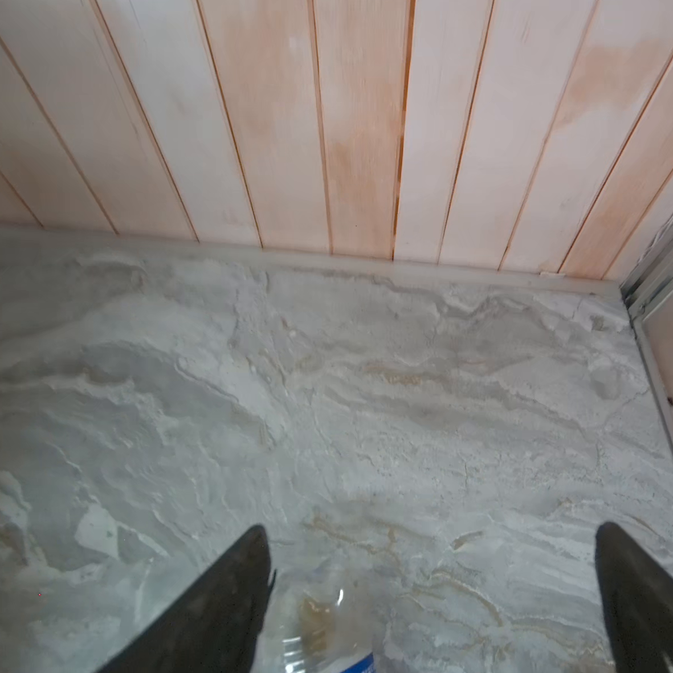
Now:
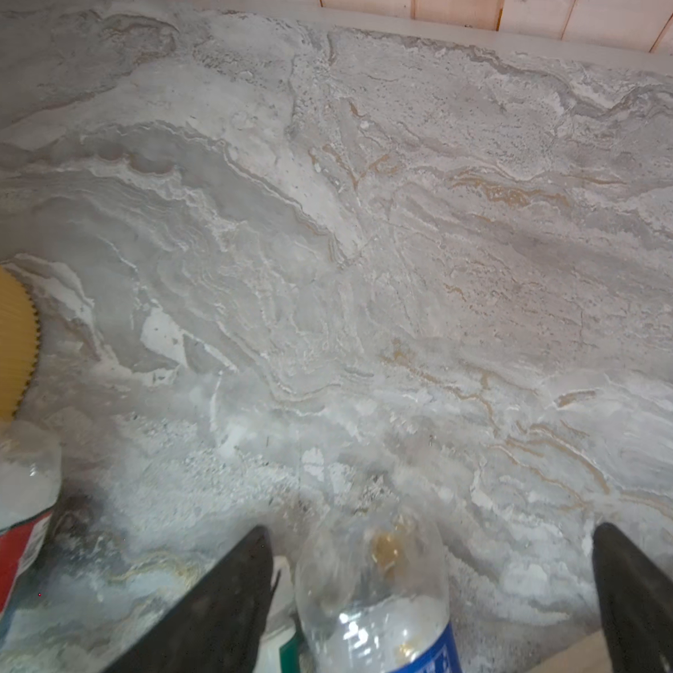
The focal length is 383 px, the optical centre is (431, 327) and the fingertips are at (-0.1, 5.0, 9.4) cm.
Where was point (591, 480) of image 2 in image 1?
[486, 614]
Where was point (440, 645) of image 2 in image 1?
out of view
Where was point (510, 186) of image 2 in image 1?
[405, 371]
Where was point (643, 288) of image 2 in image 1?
[509, 440]
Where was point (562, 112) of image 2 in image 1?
[439, 316]
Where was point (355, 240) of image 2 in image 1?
[282, 424]
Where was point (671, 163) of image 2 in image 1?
[517, 346]
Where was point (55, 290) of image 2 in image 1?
out of view
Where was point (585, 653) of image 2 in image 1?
out of view
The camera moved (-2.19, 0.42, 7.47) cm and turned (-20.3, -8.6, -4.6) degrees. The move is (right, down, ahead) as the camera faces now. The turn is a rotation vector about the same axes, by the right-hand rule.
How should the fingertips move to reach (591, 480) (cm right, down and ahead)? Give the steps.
In image 1: (486, 614)
Lens distortion: small
With the camera's turn undone = (486, 614) rotated by (20.3, 8.6, 4.6) degrees = (517, 450)
Shift in x = 517 - 591 = -74 px
Pixels from centre = 517 - 431 = 86 px
Depth = (focal length * move right - pixels from centre * move ahead) / shift = (383 * (-2.19) - 86 * 7.47) / (-74) = (-838.77 - 642.42) / (-74) = -1481.19 / (-74) = 20.0 cm
Right of the camera ≈ 8.4 cm
Down from the camera ≈ 7.5 cm
Offset = (right, down, depth) - fingertips = (8.4, 7.5, 20.0) - (-0.1, 5.0, 9.4) = (8.5, 2.5, 10.6) cm
Between the fingers? no
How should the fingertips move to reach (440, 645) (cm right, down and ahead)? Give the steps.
In image 1: out of view, so can't triangulate
Estimated depth ≈ 15.8 cm
Right of the camera ≈ 0.4 cm
Down from the camera ≈ 12.3 cm
Offset = (right, down, depth) - fingertips = (0.4, 12.3, 15.8) - (-0.1, 5.0, 9.4) = (0.5, 7.3, 6.4) cm
Between the fingers? no
